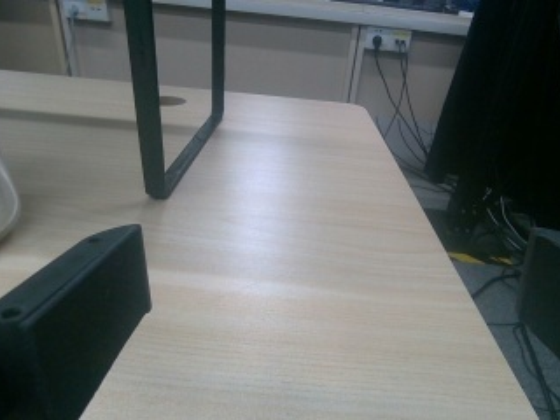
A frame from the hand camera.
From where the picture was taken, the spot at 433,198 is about 56.3 inches away.
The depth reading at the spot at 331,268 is 8.9 inches.
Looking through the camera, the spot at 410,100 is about 61.0 inches away.
